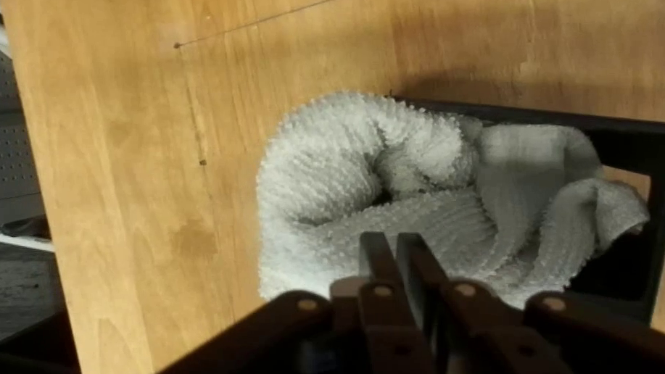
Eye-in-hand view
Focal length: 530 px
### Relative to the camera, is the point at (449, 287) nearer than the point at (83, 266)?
Yes.

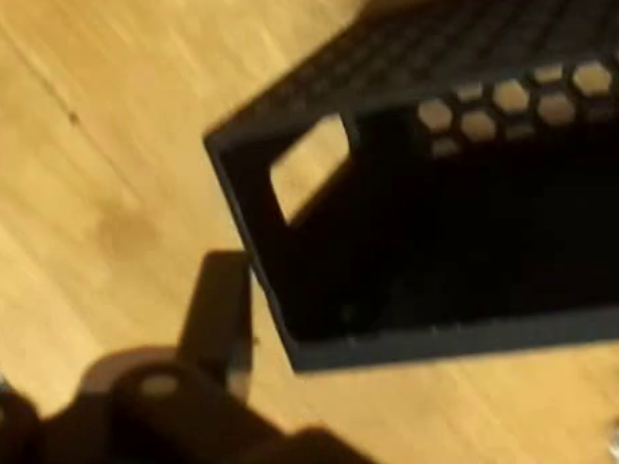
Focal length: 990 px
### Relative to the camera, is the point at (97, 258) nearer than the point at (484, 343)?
No.

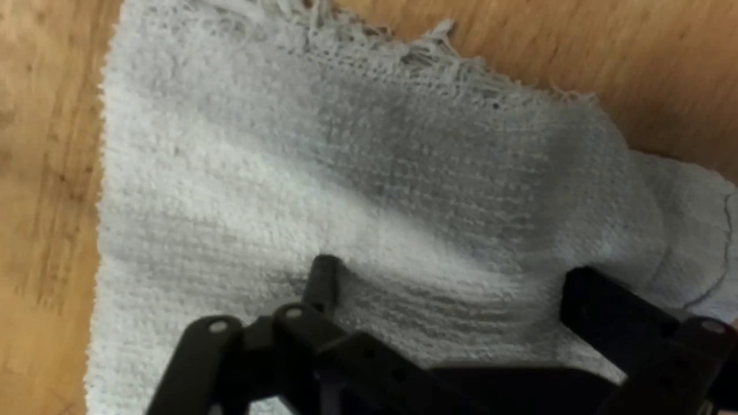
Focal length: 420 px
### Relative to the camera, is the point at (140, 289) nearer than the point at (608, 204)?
No.

